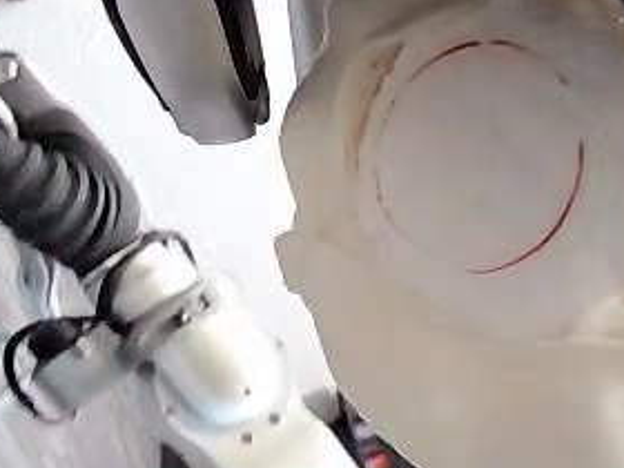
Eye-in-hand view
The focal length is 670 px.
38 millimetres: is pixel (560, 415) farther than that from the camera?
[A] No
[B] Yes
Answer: B
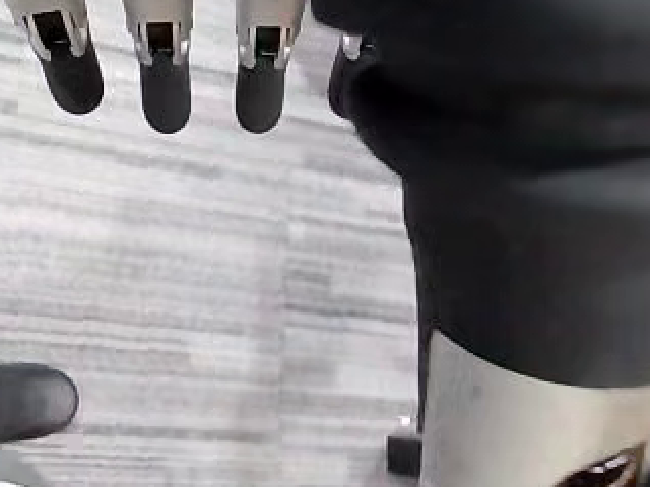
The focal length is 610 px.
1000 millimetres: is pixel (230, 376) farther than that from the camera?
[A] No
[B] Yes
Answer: A
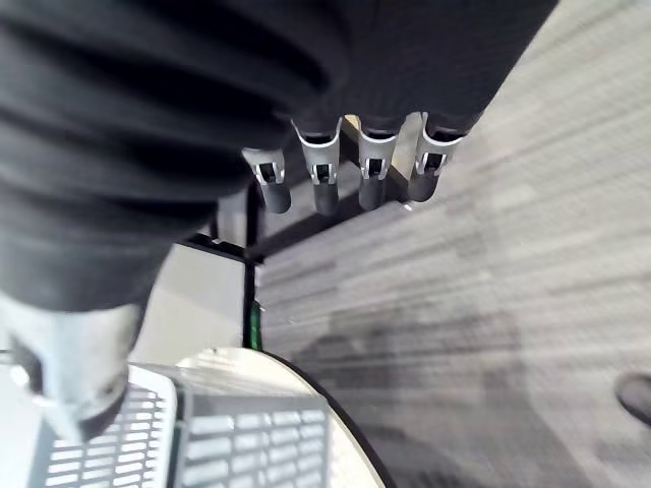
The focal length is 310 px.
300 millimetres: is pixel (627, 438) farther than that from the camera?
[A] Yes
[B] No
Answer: A
